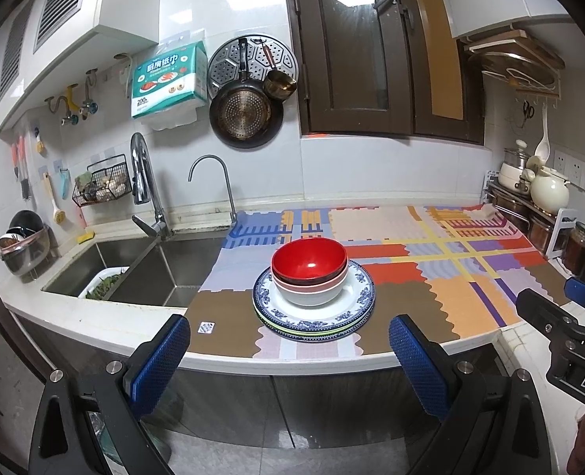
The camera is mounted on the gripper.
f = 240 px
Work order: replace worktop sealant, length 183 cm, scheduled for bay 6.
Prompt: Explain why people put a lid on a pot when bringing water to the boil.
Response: A lid traps heat and steam, so the water boils faster and uses less energy.

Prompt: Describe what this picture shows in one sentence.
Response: Two black robot grippers with blue-lined fingers reach towards a kitchen counter, where bowls and plates are stacked on a colourful patchwork surface near a sink.

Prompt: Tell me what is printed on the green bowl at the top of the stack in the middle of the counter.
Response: The top bowl is red, not green, and no print is visible on it.

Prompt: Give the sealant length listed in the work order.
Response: 183 cm

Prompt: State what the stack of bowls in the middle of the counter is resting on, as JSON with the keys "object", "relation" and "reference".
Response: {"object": "stack of bowls", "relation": "on", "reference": "stack of plates"}

Prompt: Give the depth of the patterned mat at 457,291 relative to the camera.
Response: 38.7 cm

